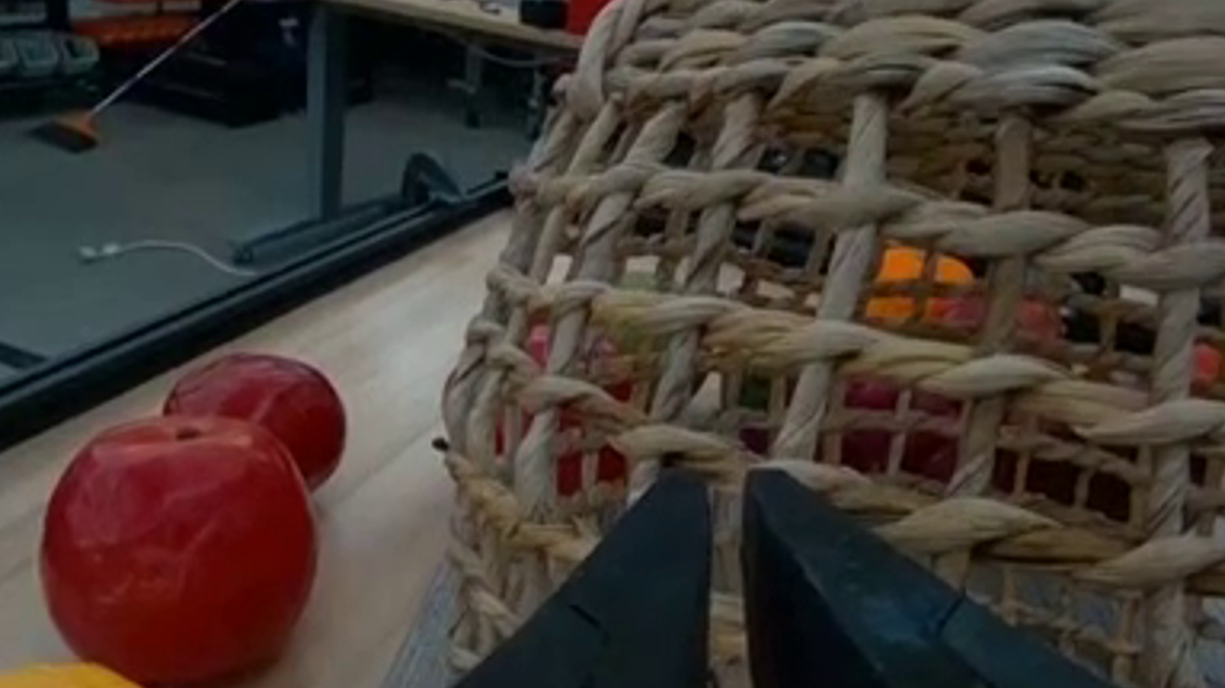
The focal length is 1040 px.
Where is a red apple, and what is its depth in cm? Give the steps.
Location: (177, 542)
Opposite edges: (177, 417), (177, 683)
Apparent span = 683 - 417 = 266 px
Actual span ~ 7.6 cm
Distance from the camera = focal length * actual span / apparent span = 1040 * 7.6 / 266 = 29.7 cm
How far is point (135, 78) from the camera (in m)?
3.682
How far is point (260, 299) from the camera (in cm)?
53.4
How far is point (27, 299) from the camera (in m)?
2.239
